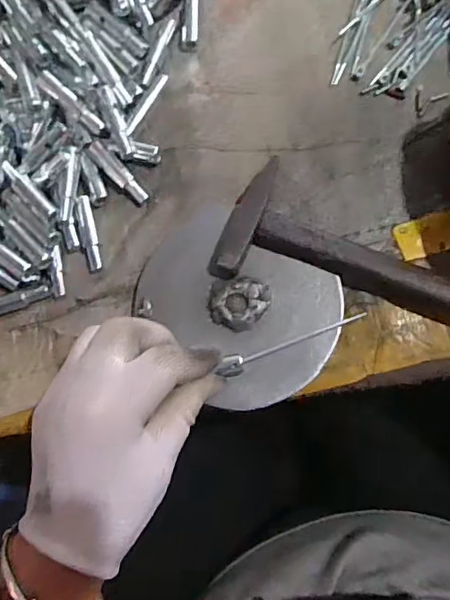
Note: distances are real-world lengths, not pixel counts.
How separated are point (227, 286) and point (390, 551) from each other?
0.768 ft

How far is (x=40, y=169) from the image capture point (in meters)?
0.355

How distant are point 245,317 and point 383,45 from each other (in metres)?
0.214

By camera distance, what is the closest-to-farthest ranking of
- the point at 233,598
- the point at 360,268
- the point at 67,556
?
the point at 67,556
the point at 360,268
the point at 233,598

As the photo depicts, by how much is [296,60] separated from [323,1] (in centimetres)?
5.1

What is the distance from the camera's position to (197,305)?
0.337 m

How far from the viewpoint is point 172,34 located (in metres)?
0.379

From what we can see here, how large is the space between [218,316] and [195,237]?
5.7cm

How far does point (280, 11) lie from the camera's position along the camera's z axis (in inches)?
15.13

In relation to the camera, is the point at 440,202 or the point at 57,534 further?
the point at 440,202

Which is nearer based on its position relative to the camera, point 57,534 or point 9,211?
point 57,534

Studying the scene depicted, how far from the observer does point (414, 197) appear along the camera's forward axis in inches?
13.75

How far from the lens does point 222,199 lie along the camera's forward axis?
358 mm

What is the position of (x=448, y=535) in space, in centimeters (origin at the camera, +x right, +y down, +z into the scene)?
(17.1, 17.9, 40.4)

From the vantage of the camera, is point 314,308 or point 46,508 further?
point 314,308

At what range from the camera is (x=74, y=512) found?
0.886ft

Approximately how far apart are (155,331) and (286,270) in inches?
3.64

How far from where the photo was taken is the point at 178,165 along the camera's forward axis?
0.363 meters

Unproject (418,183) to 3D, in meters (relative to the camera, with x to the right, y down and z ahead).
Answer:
(0.127, -0.077, 0.350)

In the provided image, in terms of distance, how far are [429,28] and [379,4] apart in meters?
0.039

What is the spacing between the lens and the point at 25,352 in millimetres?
355

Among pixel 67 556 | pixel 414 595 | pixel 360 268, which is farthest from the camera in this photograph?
pixel 414 595

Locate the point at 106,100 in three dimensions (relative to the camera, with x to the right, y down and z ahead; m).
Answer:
(-0.079, -0.133, 0.359)
